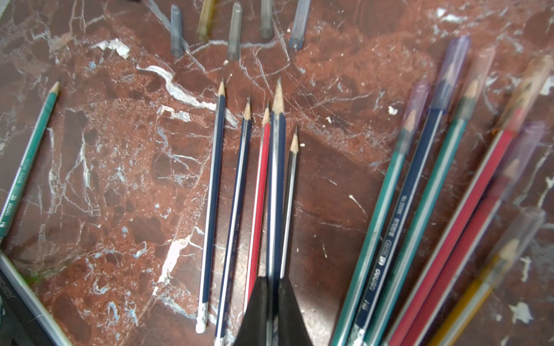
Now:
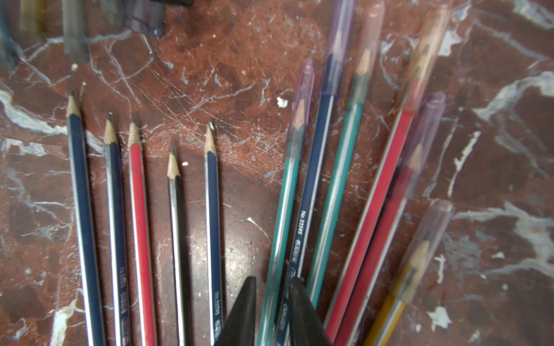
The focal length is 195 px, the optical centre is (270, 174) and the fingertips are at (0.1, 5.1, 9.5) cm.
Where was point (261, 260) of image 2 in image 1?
[356, 232]
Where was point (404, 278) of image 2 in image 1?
[493, 267]
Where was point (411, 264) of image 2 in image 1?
[501, 256]
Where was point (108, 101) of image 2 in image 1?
[247, 89]
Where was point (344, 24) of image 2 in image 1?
[458, 59]
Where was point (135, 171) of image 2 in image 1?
[264, 143]
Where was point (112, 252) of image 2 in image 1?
[235, 201]
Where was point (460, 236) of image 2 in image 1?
[547, 244]
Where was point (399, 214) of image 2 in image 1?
[492, 212]
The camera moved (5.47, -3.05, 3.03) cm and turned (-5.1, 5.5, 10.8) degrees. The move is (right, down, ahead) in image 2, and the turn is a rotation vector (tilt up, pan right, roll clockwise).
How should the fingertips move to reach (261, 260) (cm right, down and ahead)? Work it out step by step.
Match in image 1: (356, 232)
Lens distortion: small
Corrected for the turn = (356, 232) rotated by (5.1, -5.5, -10.8) degrees = (340, 197)
Disparity in x = 340 - 261 = 79 px
Pixels from centre = 340 - 270 = 70 px
Depth = (focal length * move right - pixels from centre * move ahead) / disparity = (195 * 5.47 - 70 * 3.03) / 79 = (1066.65 - 212.1) / 79 = 854.55 / 79 = 10.8 cm
Right of the camera: about -0.6 cm
Down from the camera: about 4.5 cm
Offset = (right, down, depth) - fingertips = (-0.6, 4.5, 10.8) - (0.1, 5.1, 9.5) = (-0.7, -0.6, 1.3) cm
Between the fingers? maybe
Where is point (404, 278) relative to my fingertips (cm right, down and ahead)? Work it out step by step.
Match in image 1: (493, 267)
Lens distortion: small
Corrected for the turn = (493, 267) rotated by (5.1, -5.5, -10.8) degrees = (459, 203)
Disparity in y = 203 - 278 = -75 px
Pixels from centre = 203 - 174 = 29 px
Depth = (focal length * move down - pixels from centre * move ahead) / disparity = (195 * (-3.05) - 29 * 3.03) / (-75) = (-594.75 - 87.87) / (-75) = -682.62 / (-75) = 9.1 cm
Right of the camera: about 6.3 cm
Down from the camera: about 4.6 cm
Offset = (right, down, depth) - fingertips = (6.3, 4.6, 9.1) - (0.1, 5.1, 9.5) = (6.2, -0.5, -0.4) cm
Between the fingers? no
